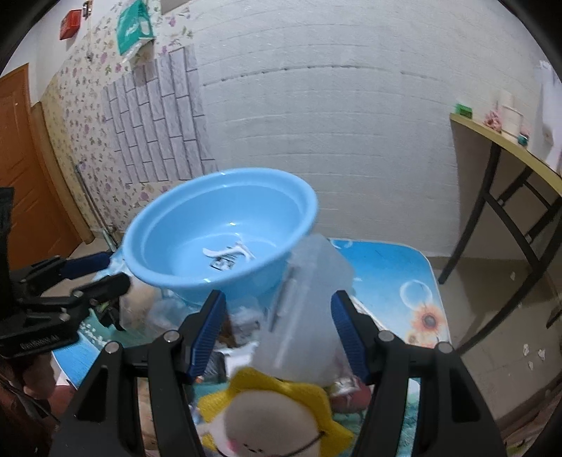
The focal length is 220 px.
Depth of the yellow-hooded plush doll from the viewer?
~10.0 centimetres
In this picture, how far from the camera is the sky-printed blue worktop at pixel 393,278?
~25.9 centimetres
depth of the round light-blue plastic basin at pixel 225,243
~34.9 centimetres
